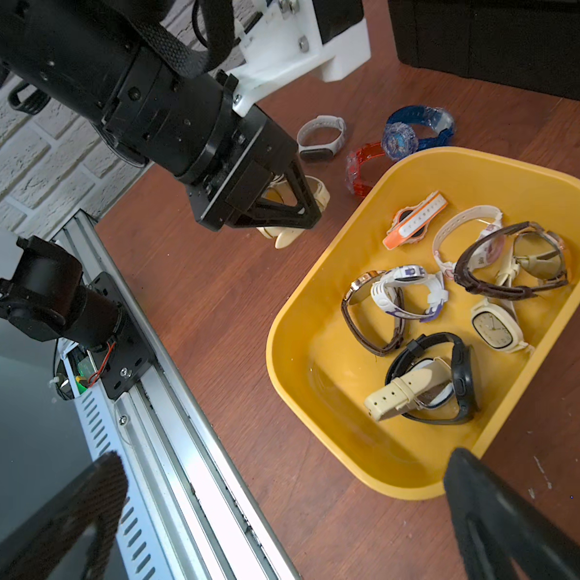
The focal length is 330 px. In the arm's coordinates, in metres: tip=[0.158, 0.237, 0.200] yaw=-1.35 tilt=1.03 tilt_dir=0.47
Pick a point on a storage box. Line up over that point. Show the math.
Storage box: pixel (293, 321)
Going straight down, the gripper lands at: (368, 480)
Offset right in the picture ≈ -0.056 m
Offset up in the picture ≈ 0.114 m
Picture right, in the arm's axes = (cos(yaw), sin(yaw)) = (cos(-1.35), sin(-1.35)) = (0.219, -0.976)
Picture up, in the arm's axes = (-sin(yaw), cos(yaw)) = (0.976, 0.219)
Move = offset right × picture right + offset up × picture up = -0.056 × (0.219, -0.976) + 0.114 × (0.976, 0.219) = (0.099, 0.080) m
New position = tip + move = (0.158, 0.237) + (0.099, 0.080) = (0.257, 0.317) m
Distance to move = √(0.099² + 0.080²) = 0.127 m
Lined up before the move (within 0.02 m)? 0.127 ≥ 0.02, so no
